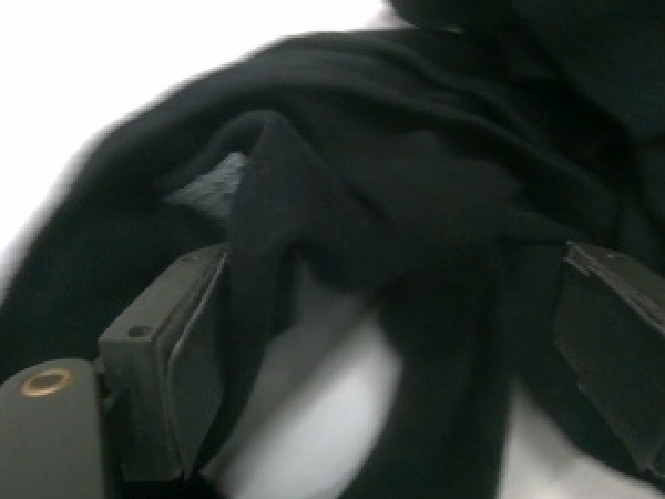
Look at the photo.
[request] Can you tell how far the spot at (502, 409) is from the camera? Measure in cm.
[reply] 13.8 centimeters
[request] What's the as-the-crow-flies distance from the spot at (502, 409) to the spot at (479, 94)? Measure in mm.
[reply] 104 millimeters
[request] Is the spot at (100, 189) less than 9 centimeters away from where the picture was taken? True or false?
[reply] false
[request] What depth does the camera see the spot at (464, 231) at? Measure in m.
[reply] 0.134 meters
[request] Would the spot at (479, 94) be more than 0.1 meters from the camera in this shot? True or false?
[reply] true
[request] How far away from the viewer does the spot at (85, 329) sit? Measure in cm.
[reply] 12.2 centimeters
